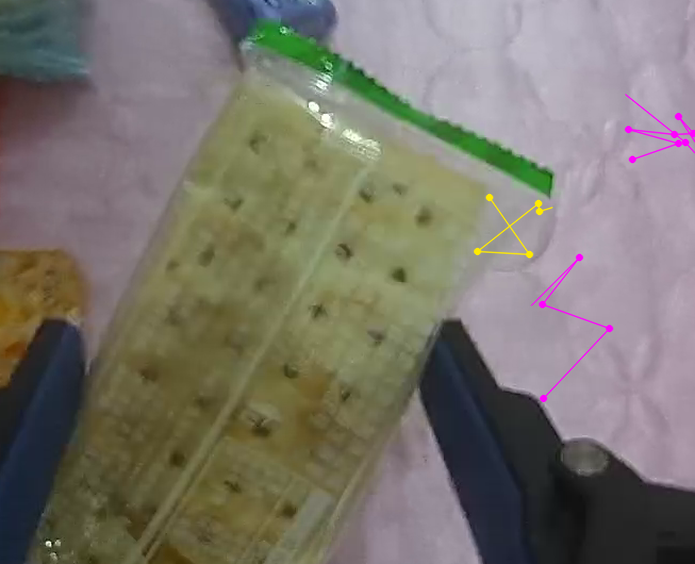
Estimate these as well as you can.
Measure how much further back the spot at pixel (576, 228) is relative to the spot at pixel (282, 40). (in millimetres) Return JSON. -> {"estimate_mm": 64}
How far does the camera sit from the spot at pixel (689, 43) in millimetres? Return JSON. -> {"estimate_mm": 205}
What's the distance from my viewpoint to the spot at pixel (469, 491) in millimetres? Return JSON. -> {"estimate_mm": 92}
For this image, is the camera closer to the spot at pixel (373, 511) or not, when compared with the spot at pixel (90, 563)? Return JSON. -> {"estimate": false}
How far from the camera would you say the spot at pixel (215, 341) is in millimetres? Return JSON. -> {"estimate_mm": 108}
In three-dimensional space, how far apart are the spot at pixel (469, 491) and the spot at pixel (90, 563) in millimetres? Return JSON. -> {"estimate_mm": 66}
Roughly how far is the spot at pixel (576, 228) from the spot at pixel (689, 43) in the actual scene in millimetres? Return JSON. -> {"estimate_mm": 93}
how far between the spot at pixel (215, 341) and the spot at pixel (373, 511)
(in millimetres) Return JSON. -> {"estimate_mm": 78}
